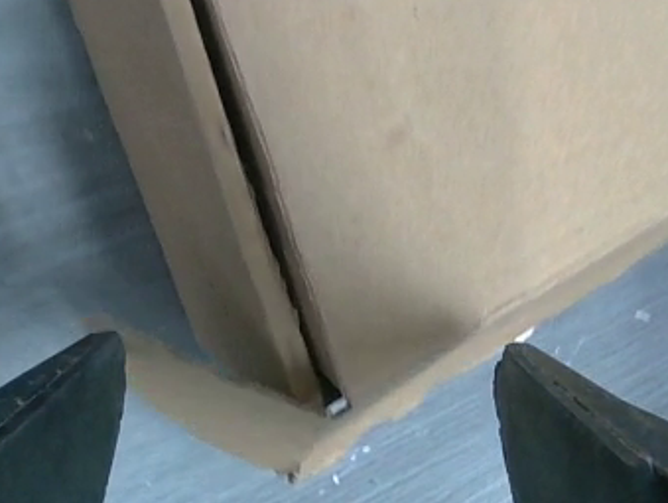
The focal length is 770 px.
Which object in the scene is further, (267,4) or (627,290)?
(627,290)

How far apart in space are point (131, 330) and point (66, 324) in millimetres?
16

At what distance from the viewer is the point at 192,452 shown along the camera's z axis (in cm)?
21.0

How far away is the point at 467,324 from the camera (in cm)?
15.7

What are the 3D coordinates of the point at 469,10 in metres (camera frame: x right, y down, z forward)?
(0.026, -0.046, 0.147)

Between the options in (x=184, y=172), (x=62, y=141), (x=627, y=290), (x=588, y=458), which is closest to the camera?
(x=588, y=458)

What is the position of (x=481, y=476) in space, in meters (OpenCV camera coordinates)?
(0.052, 0.079, 0.273)

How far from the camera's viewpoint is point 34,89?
0.171 meters

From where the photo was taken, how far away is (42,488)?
0.345 ft

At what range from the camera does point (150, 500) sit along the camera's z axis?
8.11 inches

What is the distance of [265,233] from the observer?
0.452 ft

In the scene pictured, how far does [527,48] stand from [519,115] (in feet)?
0.044

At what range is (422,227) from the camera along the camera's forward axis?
148mm

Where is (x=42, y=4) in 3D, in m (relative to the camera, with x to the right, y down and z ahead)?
(-0.064, -0.054, 0.168)

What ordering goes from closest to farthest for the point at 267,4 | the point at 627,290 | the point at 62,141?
1. the point at 267,4
2. the point at 62,141
3. the point at 627,290

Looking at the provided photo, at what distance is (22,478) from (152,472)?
0.365ft

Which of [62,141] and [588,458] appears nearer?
[588,458]

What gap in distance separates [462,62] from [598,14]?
0.037 metres

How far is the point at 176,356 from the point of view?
0.196 meters

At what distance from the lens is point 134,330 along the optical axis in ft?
0.637

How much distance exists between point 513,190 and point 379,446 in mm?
117

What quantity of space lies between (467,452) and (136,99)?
0.566ft

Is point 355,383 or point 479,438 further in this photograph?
point 479,438
